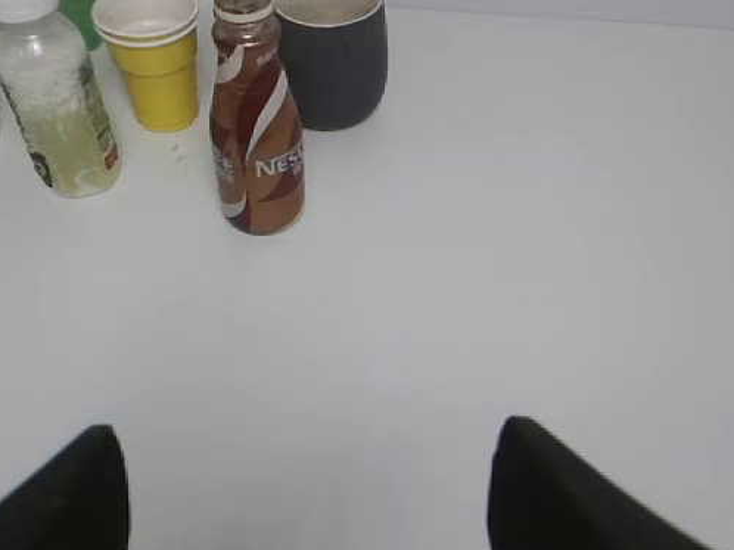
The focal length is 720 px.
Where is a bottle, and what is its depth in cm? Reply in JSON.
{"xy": [255, 126], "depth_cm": 39.0}
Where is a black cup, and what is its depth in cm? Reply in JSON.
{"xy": [335, 59], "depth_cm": 48.1}
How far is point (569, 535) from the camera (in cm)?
9.1
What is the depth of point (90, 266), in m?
0.45
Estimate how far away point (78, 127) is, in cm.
44.8
